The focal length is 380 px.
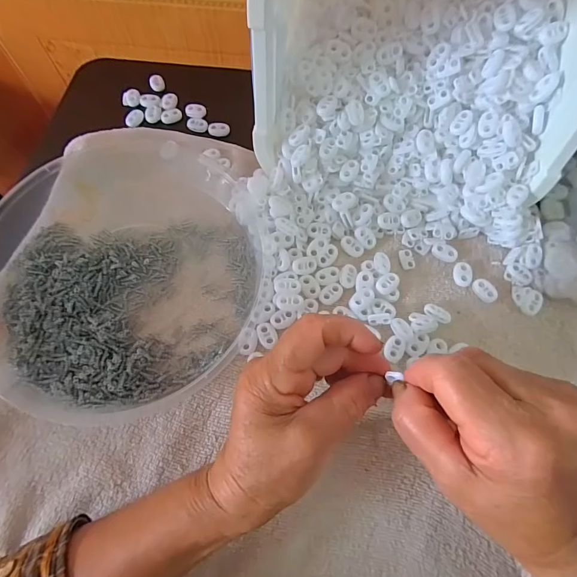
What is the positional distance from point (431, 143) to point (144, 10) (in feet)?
1.124

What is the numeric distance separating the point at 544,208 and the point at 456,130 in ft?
0.368

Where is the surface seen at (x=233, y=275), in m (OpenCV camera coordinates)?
(-0.047, -0.012, 0.325)

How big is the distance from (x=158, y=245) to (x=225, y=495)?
0.217 m

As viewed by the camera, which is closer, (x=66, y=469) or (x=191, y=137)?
(x=66, y=469)

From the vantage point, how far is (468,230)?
34.0 centimetres

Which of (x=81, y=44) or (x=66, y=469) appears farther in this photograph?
(x=81, y=44)

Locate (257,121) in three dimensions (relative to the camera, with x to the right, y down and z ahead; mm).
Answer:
(-26, -140, 315)

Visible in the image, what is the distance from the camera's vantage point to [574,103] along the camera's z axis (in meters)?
0.280

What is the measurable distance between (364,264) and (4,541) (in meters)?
0.328

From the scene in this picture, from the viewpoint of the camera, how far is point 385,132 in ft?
1.084

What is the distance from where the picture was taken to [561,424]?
0.152 meters

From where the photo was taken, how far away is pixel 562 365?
0.294 m

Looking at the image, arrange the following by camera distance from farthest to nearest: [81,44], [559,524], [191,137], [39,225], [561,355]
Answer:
[81,44], [191,137], [39,225], [561,355], [559,524]

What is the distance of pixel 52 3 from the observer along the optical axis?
0.413 m

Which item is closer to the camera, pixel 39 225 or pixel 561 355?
pixel 561 355

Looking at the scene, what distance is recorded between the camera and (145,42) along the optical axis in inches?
17.36

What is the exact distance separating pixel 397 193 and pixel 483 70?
0.384 ft

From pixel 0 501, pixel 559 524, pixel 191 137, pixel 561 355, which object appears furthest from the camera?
pixel 191 137

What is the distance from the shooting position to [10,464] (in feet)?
0.890

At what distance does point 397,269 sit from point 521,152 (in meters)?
0.139

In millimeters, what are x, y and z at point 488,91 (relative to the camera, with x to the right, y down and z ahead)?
(164, -161, 308)

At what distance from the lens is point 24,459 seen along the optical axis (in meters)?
0.273
